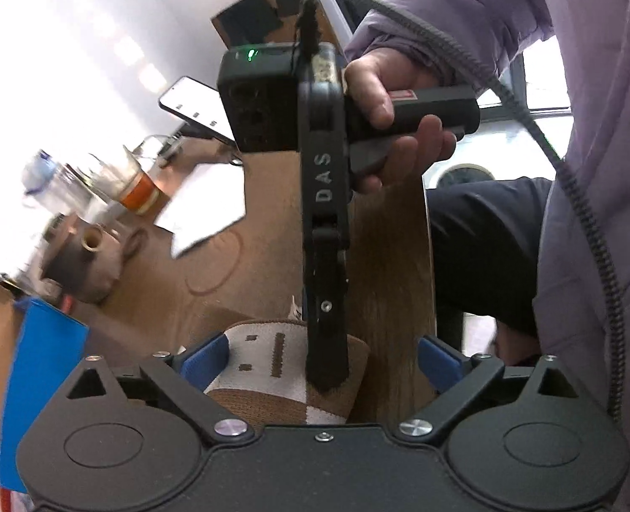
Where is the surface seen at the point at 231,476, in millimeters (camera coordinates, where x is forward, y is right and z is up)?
(44, -15, -39)

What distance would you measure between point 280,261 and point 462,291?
231 mm

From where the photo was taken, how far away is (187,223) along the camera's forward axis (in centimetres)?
35.4

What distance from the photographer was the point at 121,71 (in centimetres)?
71.2

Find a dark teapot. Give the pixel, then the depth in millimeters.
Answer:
(85,261), 343 millimeters

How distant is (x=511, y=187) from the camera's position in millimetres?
327

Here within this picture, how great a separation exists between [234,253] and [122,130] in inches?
30.64

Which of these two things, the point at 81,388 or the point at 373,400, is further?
the point at 373,400

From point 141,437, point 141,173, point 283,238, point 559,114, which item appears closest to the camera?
point 141,437

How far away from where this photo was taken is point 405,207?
0.232m

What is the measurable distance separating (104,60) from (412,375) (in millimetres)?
1089

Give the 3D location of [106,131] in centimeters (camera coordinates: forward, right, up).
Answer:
(70.6, -60.4, 36.1)

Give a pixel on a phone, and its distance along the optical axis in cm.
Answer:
(194, 109), 39.4 cm

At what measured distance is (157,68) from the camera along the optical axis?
816 mm

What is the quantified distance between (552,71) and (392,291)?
4.914ft

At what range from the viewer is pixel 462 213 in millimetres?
347

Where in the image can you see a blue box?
(42, 388)

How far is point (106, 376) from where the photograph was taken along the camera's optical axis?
0.072 metres

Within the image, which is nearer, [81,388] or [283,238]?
[81,388]

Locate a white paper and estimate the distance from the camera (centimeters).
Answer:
[207,219], 33.8 centimeters

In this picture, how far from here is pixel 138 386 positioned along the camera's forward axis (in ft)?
0.264
